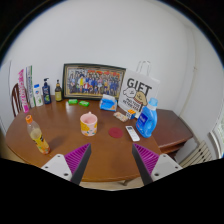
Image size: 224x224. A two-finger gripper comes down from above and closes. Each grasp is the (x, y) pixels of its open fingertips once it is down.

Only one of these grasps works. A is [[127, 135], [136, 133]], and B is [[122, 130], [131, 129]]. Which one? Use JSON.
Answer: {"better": "A", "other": "finger_hits_object"}

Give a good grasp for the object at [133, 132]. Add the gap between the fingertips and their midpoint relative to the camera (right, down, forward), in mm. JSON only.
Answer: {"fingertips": [[127, 136], [139, 140]], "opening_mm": 83, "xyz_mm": [132, 166, 513]}

